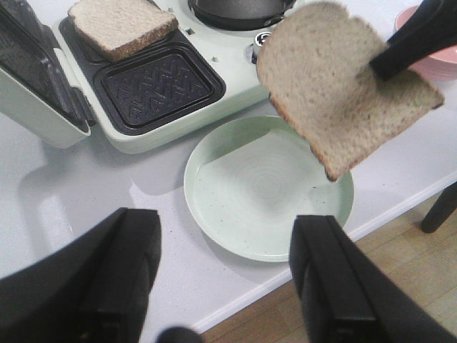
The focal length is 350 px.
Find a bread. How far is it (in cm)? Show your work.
Pixel: (316, 74)
Edges: (292, 15), (387, 139)
Size in the image = √((387 - 292)² + (139 - 15)²) = 156 px
Physical size ≈ 13.0 cm
Distance from the camera = focal length · physical size / size in the image = 350 · 13.0 / 156 = 29.2 cm
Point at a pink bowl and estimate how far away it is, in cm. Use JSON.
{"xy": [438, 66], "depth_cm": 45.5}
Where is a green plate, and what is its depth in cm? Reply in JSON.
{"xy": [254, 175], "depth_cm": 40.7}
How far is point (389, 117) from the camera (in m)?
0.281
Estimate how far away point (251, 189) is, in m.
0.396
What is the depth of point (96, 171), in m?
0.418
